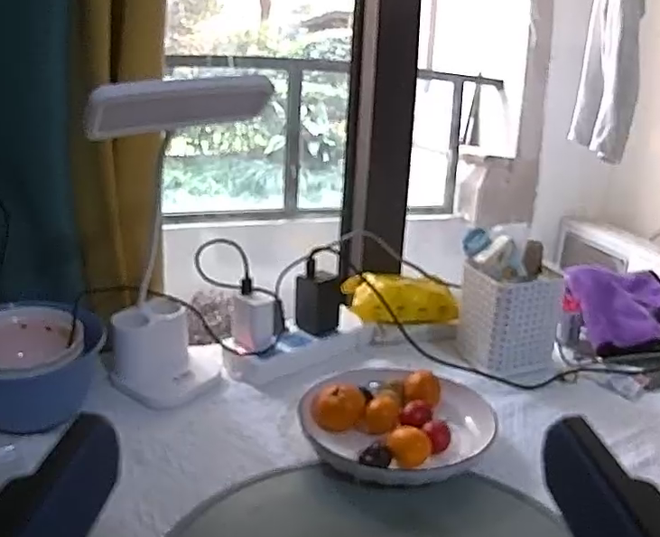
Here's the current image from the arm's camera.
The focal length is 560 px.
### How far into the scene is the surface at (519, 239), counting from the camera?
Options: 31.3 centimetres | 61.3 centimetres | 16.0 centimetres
61.3 centimetres

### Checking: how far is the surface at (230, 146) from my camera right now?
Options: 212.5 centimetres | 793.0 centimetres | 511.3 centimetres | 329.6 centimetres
212.5 centimetres

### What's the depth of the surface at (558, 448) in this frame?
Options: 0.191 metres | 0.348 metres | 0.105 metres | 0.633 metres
0.105 metres

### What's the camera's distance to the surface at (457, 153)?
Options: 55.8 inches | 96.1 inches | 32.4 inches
96.1 inches

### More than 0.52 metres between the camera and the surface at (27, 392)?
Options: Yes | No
No

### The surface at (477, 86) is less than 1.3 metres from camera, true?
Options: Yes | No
No

